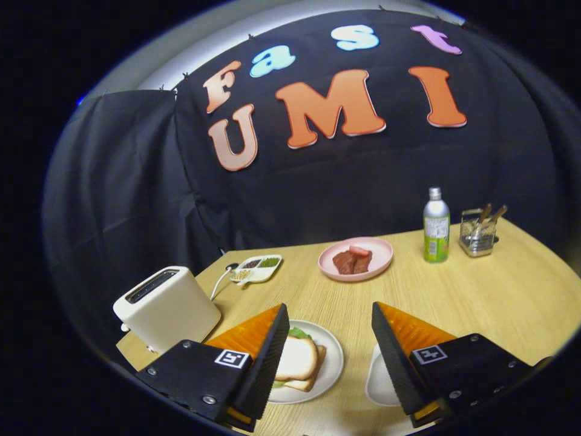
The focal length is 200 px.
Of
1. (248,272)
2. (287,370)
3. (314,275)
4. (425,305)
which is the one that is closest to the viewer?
(287,370)

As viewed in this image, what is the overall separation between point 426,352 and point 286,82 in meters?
0.953

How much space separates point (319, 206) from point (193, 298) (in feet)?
1.959

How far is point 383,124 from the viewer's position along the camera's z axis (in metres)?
0.561

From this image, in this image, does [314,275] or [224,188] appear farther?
[224,188]

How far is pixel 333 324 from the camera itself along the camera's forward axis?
1.044ft

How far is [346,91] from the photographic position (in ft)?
1.875

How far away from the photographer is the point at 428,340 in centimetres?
6.6

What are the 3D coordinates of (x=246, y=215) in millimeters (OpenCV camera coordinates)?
(-230, -14, 1020)

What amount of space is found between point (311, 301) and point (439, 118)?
0.779m

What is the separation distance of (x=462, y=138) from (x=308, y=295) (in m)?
0.770

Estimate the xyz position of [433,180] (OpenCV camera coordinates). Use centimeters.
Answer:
(48.5, -15.7, 54.6)

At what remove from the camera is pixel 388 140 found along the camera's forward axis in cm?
57.5

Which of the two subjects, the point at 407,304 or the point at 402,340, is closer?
the point at 402,340

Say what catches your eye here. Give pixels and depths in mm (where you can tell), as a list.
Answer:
- pink plate [371,257]: 497 mm
- white plate [332,357]: 227 mm
- green bottle [436,225]: 340 mm
- small divided dish [258,267]: 635 mm
- white toaster [169,307]
- white tray [379,382]

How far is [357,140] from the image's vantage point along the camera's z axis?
2.050 ft

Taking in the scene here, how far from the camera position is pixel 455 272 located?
1.008ft

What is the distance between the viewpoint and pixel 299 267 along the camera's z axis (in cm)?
58.9
